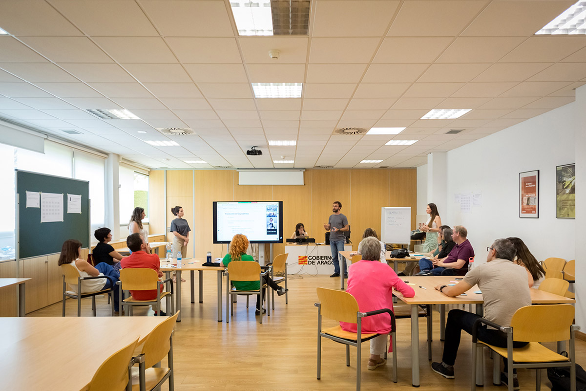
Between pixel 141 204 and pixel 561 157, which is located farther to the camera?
pixel 141 204

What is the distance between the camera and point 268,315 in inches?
203

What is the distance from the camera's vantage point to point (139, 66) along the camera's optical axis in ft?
11.6

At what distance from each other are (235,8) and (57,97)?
3231 mm

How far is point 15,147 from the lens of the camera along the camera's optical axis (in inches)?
227

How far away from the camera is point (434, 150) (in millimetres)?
8367

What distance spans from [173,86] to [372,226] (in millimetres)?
8842

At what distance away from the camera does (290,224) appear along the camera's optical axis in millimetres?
11617

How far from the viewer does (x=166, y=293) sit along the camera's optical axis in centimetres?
459

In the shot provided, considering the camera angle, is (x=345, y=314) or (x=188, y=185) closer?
(x=345, y=314)

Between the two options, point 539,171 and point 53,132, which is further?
point 53,132

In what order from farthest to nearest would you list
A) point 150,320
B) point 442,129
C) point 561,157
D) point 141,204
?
point 141,204 > point 442,129 > point 561,157 > point 150,320

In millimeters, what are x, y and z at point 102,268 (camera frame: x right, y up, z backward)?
(-2767, -1062, -5094)

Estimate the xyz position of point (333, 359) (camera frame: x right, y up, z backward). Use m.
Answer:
(0.41, -1.68, -3.60)

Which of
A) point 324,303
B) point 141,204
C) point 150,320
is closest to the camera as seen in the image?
point 150,320

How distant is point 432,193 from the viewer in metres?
8.45

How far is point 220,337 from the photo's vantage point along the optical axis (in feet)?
14.0

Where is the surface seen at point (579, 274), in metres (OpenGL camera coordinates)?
(3.36, -0.93, -4.11)

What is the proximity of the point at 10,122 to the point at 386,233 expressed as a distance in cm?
842

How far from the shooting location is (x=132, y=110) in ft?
16.5

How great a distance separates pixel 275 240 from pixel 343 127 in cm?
375

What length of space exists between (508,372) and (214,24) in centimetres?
339

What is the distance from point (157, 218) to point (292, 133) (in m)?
6.82
